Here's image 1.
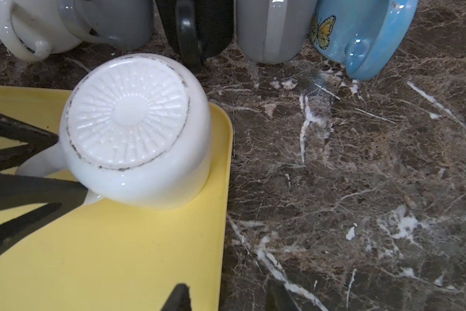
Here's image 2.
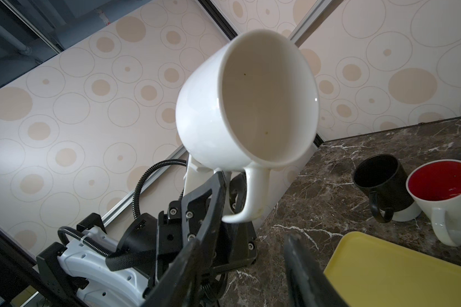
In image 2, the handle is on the right.
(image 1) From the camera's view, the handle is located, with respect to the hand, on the right.
